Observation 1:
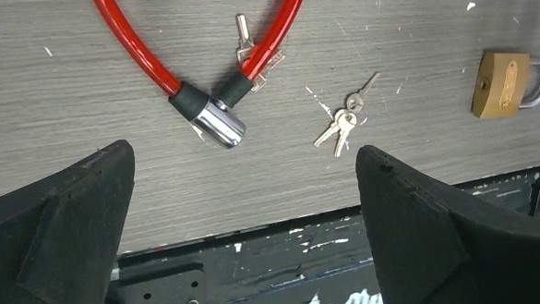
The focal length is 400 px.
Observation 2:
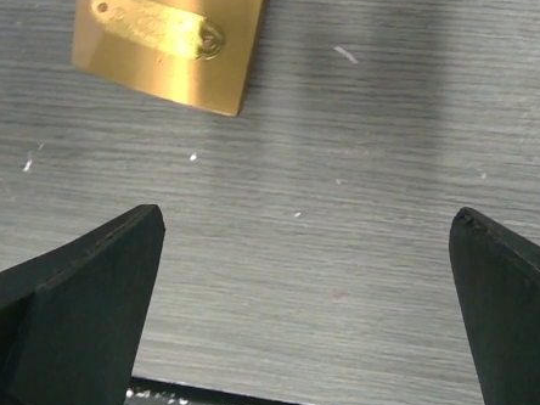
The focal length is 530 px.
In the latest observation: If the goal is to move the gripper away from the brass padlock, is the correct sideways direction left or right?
Right.
